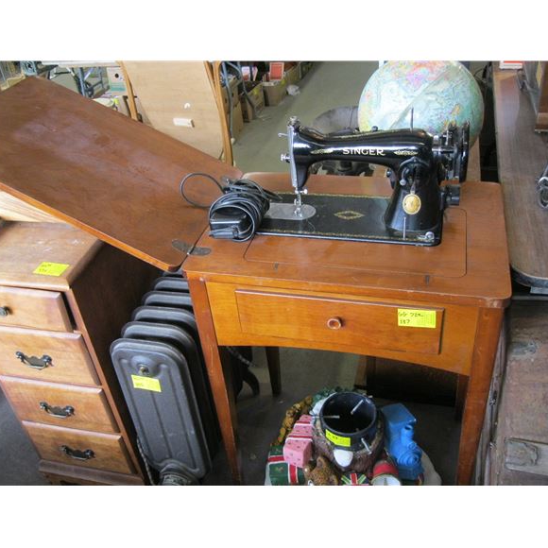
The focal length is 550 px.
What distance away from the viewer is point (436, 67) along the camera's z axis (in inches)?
57.0

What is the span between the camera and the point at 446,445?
1.77 m

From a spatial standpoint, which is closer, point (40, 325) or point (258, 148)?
point (40, 325)

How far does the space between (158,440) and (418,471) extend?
28.8 inches

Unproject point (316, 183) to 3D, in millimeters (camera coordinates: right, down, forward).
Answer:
(111, -237, 1452)

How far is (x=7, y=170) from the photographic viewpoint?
117 cm

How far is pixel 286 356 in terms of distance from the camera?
2174mm

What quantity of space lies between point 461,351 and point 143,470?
1021 mm

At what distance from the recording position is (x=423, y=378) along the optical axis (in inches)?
72.9

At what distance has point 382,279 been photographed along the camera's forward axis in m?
1.08

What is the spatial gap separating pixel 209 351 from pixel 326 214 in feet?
1.41

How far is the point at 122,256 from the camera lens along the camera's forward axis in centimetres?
145

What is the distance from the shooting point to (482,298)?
1.01 metres

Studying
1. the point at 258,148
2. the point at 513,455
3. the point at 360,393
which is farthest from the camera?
the point at 258,148

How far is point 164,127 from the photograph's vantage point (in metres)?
2.83

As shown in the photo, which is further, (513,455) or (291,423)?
(291,423)

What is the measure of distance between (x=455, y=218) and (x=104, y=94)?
10.1 feet

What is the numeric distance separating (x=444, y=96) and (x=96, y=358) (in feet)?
3.62

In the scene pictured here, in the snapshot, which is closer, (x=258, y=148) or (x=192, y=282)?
(x=192, y=282)

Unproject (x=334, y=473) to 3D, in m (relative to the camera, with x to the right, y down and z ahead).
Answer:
(0.16, 0.54, 1.49)

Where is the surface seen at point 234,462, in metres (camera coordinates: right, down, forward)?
(-0.11, 0.53, 1.56)

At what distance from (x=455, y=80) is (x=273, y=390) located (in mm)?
1184

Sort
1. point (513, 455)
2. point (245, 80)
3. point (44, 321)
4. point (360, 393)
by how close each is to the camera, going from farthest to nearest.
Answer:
point (245, 80) → point (360, 393) → point (44, 321) → point (513, 455)
